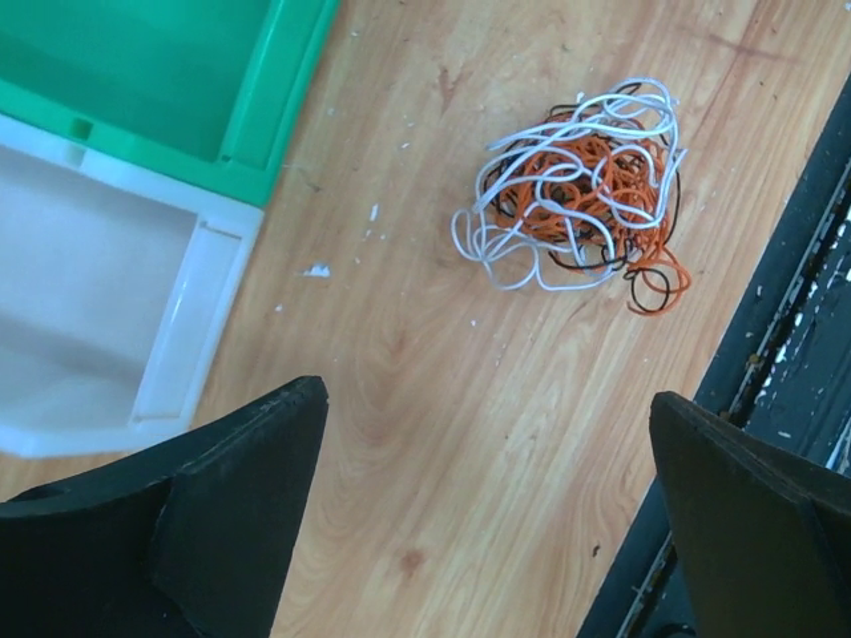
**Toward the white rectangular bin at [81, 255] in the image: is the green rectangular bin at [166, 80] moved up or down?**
down

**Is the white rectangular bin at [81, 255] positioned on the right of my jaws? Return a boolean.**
false

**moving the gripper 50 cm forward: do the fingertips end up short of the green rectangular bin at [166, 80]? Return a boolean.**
false

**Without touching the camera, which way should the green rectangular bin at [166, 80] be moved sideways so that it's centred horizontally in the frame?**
right

